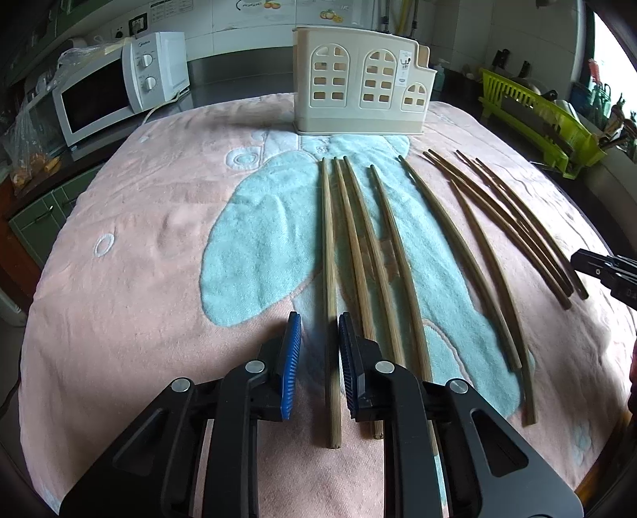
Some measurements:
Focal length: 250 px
[request] Say the depth of the spot at pixel x=475, y=261.
A. 332 millimeters B. 484 millimeters C. 228 millimeters D. 156 millimeters
[reply] D. 156 millimeters
[request] I'm wondering how far the spot at pixel x=202, y=350 is from the spot at pixel x=176, y=74.
A. 81 millimeters B. 177 millimeters C. 389 millimeters D. 853 millimeters
[reply] D. 853 millimeters
[request] If I'm looking through this camera, how far away is the spot at pixel x=202, y=350?
A. 220 millimeters B. 113 millimeters C. 30 millimeters D. 58 millimeters
[reply] B. 113 millimeters
[request] Compare the depth of the spot at pixel x=362, y=363 and the spot at pixel x=520, y=344. Which is farther?
A. the spot at pixel x=362, y=363 B. the spot at pixel x=520, y=344
[reply] B. the spot at pixel x=520, y=344
[request] Please tell me the depth of the spot at pixel x=285, y=294 as seen from the camera.
A. 69 millimeters B. 285 millimeters C. 140 millimeters
[reply] C. 140 millimeters
[request] Which is closest to the camera between the spot at pixel x=202, y=82 and the spot at pixel x=176, y=74?
A. the spot at pixel x=202, y=82 B. the spot at pixel x=176, y=74
[reply] B. the spot at pixel x=176, y=74
